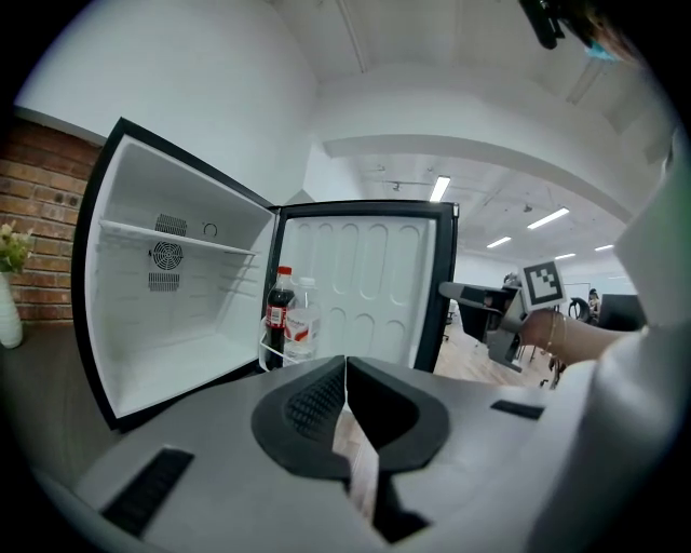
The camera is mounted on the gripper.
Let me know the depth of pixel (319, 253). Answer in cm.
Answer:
35
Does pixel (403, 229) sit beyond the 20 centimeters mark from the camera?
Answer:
yes
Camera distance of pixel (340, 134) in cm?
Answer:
107
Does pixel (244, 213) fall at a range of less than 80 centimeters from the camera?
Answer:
yes
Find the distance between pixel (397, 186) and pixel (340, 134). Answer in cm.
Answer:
222
